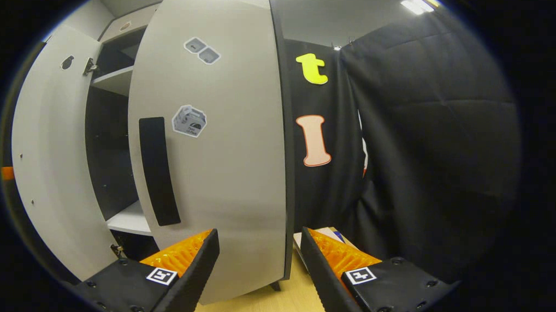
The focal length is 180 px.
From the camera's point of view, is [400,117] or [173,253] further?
[400,117]

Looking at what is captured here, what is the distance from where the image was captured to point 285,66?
11.70 inches

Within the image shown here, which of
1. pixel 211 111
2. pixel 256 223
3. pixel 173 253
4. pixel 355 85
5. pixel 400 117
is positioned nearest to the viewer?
pixel 173 253

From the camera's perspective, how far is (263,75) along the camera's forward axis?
0.910 feet

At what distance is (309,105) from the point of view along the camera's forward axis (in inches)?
36.37

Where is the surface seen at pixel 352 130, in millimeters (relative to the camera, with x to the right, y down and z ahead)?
(453, -176, 972)

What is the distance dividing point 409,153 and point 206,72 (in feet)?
2.73

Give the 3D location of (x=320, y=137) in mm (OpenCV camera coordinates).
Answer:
(239, -114, 936)

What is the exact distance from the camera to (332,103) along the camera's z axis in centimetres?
96.3

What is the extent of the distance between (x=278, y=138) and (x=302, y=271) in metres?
0.60

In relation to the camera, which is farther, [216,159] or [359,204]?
[359,204]

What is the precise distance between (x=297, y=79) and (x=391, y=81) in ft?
1.72

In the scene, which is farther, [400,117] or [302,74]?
[302,74]

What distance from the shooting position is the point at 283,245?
1.116ft

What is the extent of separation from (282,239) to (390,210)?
28.14 inches

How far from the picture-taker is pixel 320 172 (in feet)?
3.07

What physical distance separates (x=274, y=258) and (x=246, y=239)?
10.9cm

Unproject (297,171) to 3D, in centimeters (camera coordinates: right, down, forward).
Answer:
(10.3, 8.9, 90.1)

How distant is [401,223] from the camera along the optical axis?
2.102 feet

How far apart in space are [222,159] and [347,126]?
90.1cm

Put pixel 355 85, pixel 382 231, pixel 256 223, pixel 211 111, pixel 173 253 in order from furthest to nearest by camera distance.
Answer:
1. pixel 355 85
2. pixel 382 231
3. pixel 256 223
4. pixel 211 111
5. pixel 173 253

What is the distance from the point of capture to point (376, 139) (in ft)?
2.75

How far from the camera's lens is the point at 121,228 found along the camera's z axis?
0.894ft
